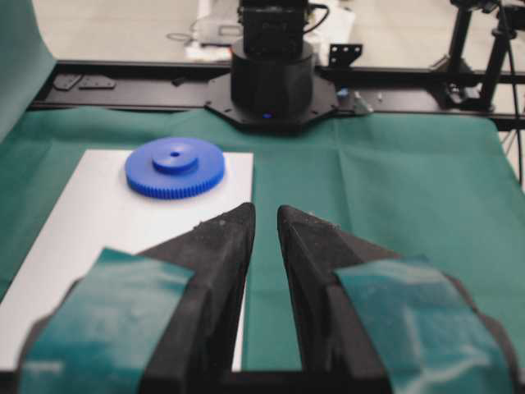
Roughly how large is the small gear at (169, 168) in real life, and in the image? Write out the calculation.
Physical size ≈ 10.8 cm
Edge pixels: (125, 168), (224, 168)
Size in the image = 224 - 125 = 99 px
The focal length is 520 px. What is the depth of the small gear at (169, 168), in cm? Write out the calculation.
Distance from the camera = focal length * physical size / size in the image = 520 * 10.8 / 99 = 56.7 cm
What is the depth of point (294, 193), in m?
0.568
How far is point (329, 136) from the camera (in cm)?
66.0
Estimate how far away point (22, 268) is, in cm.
47.3
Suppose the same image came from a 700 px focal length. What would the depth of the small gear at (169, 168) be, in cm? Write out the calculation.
Distance from the camera = focal length * physical size / size in the image = 700 * 10.8 / 99 = 76.4 cm
